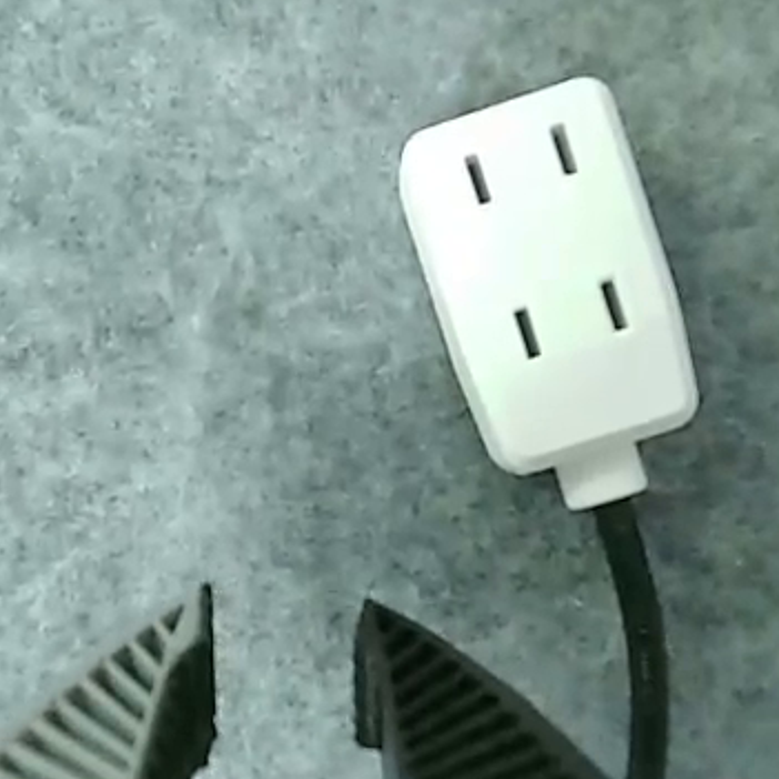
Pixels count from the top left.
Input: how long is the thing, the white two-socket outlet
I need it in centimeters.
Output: 5.1 cm
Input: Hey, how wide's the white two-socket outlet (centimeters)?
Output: 2.7 cm
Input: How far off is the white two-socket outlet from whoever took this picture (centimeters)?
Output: 12.3 cm
